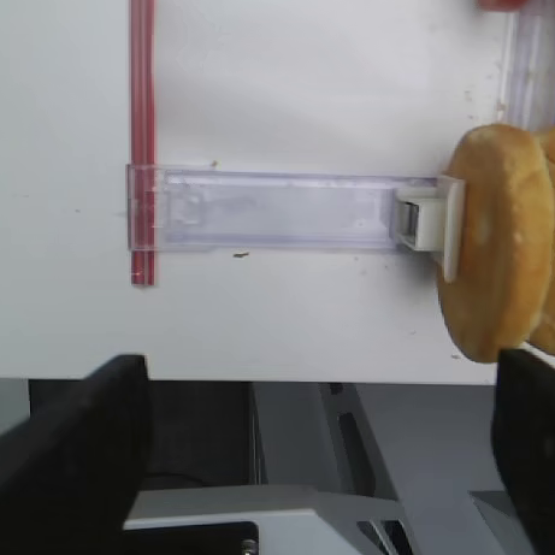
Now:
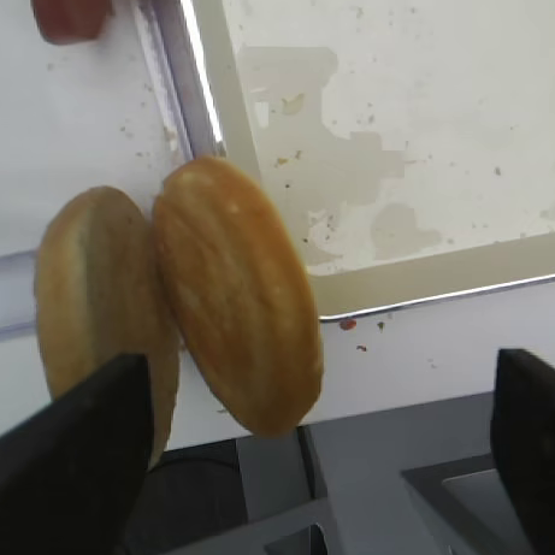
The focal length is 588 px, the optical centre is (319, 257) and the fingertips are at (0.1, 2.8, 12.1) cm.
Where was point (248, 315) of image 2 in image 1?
out of view
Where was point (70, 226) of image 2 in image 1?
[531, 144]
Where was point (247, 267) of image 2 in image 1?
out of view
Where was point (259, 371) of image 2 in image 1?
out of view
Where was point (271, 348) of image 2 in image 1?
out of view
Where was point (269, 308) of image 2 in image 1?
out of view
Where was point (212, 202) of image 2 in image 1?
out of view
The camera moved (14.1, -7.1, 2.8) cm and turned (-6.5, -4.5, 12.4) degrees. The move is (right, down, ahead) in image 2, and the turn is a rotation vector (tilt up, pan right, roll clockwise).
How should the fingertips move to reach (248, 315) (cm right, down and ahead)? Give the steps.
In image 1: out of view, so can't triangulate
Depth by eye ≈ 16.4 cm
Right of the camera = (x - centre x) * depth / focal length = (248 - 319) * 16.4 / 588 = -2.0 cm
Down from the camera = (y - centre y) * depth / focal length = (315 - 257) * 16.4 / 588 = 1.6 cm
From the fingertips = (right, down, depth) - fingertips = (-2.0, 1.6, 16.4) - (0.1, 2.8, 12.1) = (-2.1, -1.2, 4.3) cm
Between the fingers? no
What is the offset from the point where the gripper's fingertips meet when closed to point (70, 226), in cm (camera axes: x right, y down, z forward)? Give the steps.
In image 1: (531, 144)
Lens distortion: small
Corrected for the turn = (531, 144) rotated by (6.5, 4.5, -12.4) degrees = (554, 17)
Parallax in x = 554 - 70 = 484 px
Pixels from centre = 554 - 319 = 235 px
Depth = (focal length * move right - pixels from centre * move ahead) / parallax = (588 * 14.1 - 235 * 2.8) / 484 = (8290.8 - 658) / 484 = 7632.8 / 484 = 15.8 cm
Right of the camera = (x - centre x) * depth / focal length = (70 - 319) * 15.8 / 588 = -6.7 cm
Down from the camera = (y - centre y) * depth / focal length = (226 - 257) * 15.8 / 588 = -0.8 cm
From the fingertips = (right, down, depth) - fingertips = (-6.7, -0.8, 15.8) - (0.1, 2.8, 12.1) = (-6.8, -3.6, 3.7) cm
Between the fingers? no
